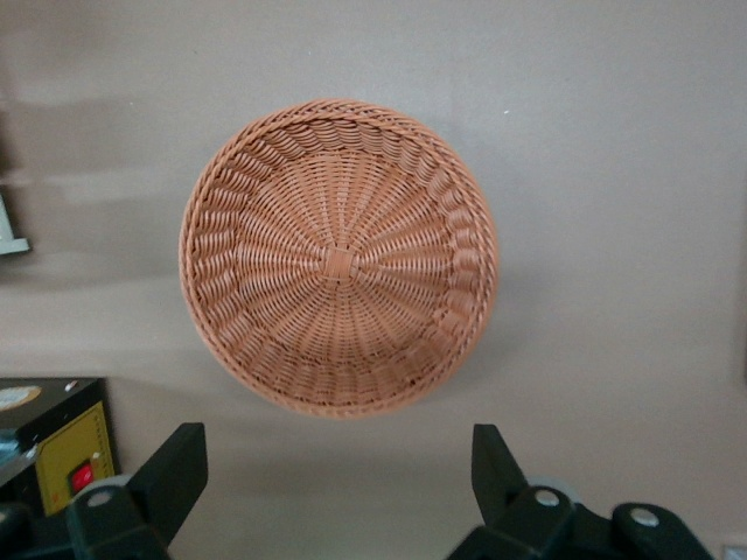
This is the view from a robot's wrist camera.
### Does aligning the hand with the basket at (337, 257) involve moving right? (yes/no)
No

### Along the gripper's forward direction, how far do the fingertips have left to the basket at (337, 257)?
Depth-wise, along the approach, the basket at (337, 257) lies in front of the fingers by 29.9 centimeters.

